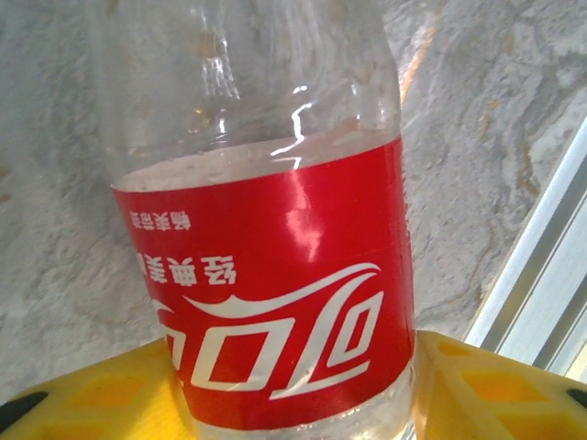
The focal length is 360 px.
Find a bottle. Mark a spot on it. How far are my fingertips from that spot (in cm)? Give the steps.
Where the fingertips would meet: pixel (303, 355), depth ≈ 9.3 cm
Bottle: pixel (308, 321), depth ≈ 6.2 cm
Ahead = object depth - fingertip depth = 6.2 - 9.3 = -3.1 cm
Right of the fingertips ≈ 0.1 cm
Down from the fingertips ≈ -1.8 cm
Straight-line distance = √(ahead² + right² + down²) = √((-3.1)² + 0.1² + (-1.8)²) = 3.6 cm
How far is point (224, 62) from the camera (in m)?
0.100
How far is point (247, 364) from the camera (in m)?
0.062
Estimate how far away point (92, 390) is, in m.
0.069
